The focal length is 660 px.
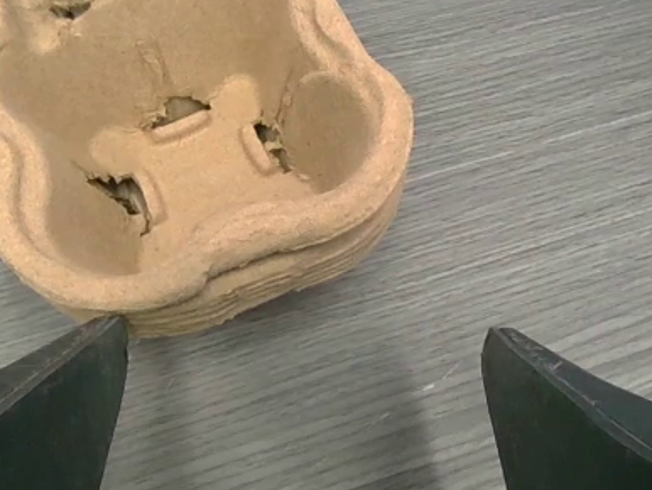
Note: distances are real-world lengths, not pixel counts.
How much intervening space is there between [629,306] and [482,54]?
0.383 feet

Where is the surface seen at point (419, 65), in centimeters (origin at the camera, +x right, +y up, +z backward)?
(3.7, 7.1, -26.6)

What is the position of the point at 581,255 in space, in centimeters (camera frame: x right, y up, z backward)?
(8.6, -0.4, -22.4)

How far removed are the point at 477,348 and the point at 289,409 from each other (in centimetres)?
6.1

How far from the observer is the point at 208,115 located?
0.699 feet

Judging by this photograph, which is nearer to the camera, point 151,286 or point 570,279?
point 151,286

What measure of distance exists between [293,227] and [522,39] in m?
0.173

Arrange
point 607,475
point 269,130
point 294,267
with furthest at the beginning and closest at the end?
point 269,130 → point 294,267 → point 607,475

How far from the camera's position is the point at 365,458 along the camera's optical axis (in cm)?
18.7

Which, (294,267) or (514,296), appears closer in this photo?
(294,267)

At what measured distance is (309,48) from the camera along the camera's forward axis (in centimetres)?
18.0

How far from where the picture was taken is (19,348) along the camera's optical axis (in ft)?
0.655

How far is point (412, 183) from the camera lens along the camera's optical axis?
0.236 m

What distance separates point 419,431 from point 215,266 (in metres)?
0.085

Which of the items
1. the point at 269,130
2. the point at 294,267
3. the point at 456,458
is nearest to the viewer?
the point at 294,267

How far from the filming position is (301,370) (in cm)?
20.0

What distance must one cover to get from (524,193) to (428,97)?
5.4 cm

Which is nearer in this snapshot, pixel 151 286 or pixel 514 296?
pixel 151 286

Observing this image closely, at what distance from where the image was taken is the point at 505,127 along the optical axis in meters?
0.251

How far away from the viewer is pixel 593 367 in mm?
204

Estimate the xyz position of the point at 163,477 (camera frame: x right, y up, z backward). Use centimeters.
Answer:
(-4.6, -6.5, -18.3)

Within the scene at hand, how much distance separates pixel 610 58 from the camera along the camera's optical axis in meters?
0.272
